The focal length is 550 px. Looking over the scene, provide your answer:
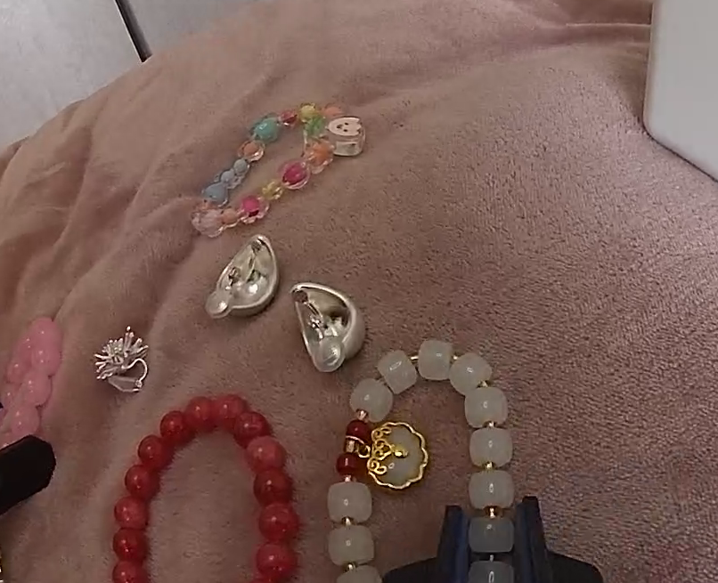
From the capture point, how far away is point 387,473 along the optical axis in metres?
0.119

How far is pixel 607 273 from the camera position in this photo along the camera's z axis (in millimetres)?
136

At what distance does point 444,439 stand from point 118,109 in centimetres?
30.2

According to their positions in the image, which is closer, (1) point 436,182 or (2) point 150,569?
(2) point 150,569

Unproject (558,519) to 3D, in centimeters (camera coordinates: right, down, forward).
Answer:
(3.9, 4.6, 9.9)

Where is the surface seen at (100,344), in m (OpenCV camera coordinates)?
(-0.093, 0.015, 0.180)

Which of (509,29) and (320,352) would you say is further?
(509,29)

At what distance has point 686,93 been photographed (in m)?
0.148

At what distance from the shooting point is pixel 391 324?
0.147 m

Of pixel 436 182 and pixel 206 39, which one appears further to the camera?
pixel 206 39

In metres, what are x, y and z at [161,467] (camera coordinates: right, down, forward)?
(-0.058, 0.046, 0.143)

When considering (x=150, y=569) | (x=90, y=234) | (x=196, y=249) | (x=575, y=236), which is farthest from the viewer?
(x=90, y=234)

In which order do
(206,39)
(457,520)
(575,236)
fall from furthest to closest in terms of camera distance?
(206,39) > (575,236) > (457,520)

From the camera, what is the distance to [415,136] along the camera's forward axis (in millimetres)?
201

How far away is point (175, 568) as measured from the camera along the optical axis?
0.122m

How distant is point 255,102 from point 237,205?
0.252 feet

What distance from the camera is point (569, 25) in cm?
24.3

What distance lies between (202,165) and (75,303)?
82 millimetres

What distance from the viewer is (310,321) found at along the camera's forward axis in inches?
5.95

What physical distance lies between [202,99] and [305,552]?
0.796 feet

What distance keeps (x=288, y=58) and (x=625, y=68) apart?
0.554 ft

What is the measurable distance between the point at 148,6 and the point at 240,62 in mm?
1227

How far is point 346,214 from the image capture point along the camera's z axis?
0.595 ft
